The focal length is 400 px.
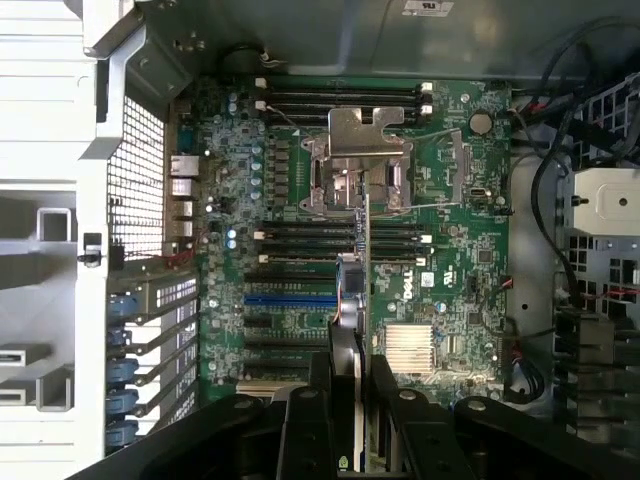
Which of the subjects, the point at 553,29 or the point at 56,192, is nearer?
the point at 553,29

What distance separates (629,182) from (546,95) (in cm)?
12.9

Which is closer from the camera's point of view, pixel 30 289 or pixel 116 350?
pixel 116 350

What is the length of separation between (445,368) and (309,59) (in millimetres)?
301

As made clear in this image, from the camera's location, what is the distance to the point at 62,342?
1.243ft

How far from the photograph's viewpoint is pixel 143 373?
10.17 inches

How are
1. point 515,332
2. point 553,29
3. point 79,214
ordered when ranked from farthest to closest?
point 515,332, point 553,29, point 79,214

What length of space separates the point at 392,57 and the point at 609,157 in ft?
0.626

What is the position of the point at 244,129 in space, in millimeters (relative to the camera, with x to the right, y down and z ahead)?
(-68, -105, 359)

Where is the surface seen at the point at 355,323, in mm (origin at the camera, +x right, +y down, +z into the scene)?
(13, 29, 146)

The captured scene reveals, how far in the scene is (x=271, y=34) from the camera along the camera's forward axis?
297 millimetres

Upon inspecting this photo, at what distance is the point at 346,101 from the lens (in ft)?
1.170

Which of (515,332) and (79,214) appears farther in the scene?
(515,332)

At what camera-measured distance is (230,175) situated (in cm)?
36.0

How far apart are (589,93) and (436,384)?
286 mm

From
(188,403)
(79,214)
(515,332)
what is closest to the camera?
(79,214)

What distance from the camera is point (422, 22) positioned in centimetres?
27.0

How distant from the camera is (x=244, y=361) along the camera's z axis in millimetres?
364

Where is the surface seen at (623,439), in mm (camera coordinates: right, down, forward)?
(222, 142, 285)

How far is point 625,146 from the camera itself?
290 mm

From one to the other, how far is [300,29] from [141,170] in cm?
15.4

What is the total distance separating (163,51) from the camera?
25.3 centimetres

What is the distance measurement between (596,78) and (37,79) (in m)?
0.510
